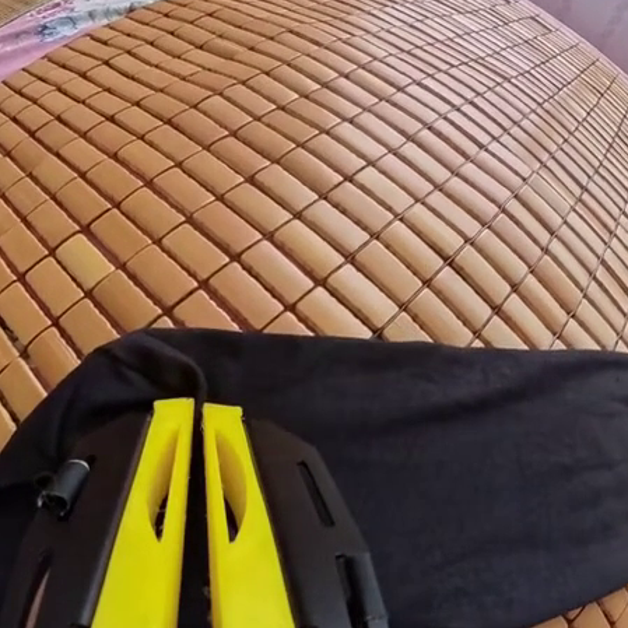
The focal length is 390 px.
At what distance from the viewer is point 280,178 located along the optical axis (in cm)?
25.7

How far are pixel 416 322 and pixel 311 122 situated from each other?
0.558 ft

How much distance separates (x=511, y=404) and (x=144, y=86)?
14.05 inches

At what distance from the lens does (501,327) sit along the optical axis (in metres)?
0.24

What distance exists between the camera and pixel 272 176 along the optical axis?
0.843 ft

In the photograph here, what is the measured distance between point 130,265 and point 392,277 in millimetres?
152

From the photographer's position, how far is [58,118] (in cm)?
26.5

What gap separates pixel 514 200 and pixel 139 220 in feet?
0.89

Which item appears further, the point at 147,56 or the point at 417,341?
the point at 147,56

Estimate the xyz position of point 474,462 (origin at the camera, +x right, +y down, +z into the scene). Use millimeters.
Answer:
(87, 72, 192)

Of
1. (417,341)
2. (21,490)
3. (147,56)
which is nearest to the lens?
(21,490)

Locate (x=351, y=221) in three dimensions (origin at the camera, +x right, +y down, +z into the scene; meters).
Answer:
(0.025, -0.058, 0.251)

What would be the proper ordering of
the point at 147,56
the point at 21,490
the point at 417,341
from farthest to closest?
the point at 147,56
the point at 417,341
the point at 21,490

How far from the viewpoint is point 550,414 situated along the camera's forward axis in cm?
21.6

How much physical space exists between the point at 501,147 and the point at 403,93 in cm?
9.4

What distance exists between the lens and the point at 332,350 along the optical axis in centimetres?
20.6

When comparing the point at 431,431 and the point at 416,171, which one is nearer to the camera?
the point at 431,431

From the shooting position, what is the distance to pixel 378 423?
19.0 centimetres

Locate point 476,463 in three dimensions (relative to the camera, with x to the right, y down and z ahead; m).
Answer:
(0.088, 0.072, 0.192)

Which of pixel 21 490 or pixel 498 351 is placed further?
pixel 498 351

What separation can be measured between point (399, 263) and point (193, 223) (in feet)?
0.41

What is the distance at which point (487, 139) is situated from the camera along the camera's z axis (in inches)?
12.74

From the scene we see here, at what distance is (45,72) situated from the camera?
0.973 feet
